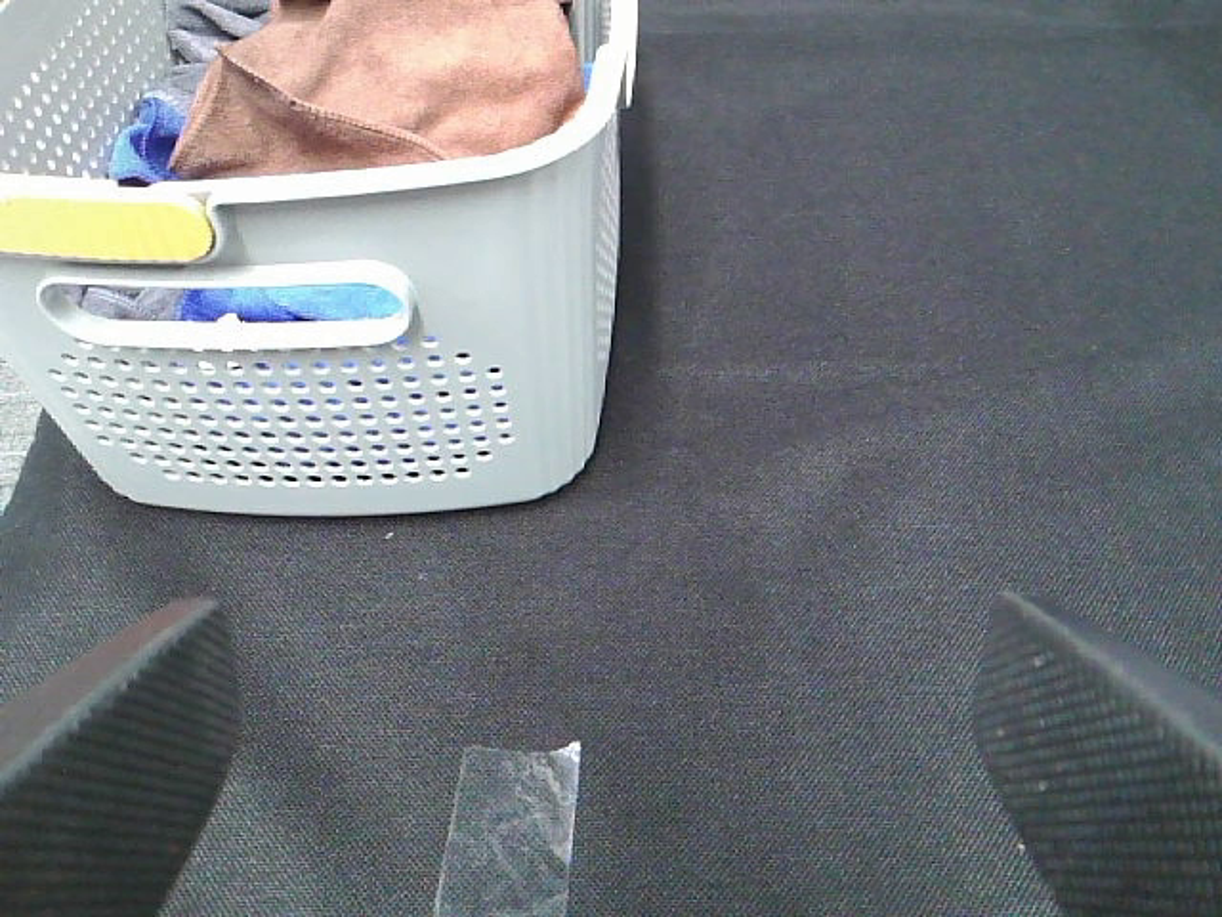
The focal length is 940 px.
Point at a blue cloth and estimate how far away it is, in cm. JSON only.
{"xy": [289, 304], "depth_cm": 41.5}
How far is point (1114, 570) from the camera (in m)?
0.40
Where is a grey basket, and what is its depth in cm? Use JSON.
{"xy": [384, 402], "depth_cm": 35.6}
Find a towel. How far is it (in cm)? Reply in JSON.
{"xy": [384, 86], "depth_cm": 49.3}
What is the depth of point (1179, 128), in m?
0.60
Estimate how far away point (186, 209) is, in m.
0.27
